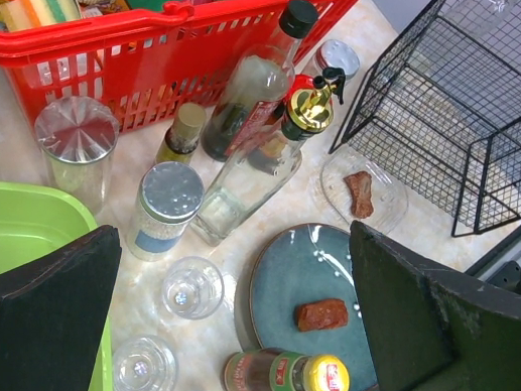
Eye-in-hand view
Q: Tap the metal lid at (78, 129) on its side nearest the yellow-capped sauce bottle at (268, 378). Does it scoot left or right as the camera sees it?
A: left
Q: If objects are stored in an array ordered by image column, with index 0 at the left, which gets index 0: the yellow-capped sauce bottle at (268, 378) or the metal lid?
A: the metal lid
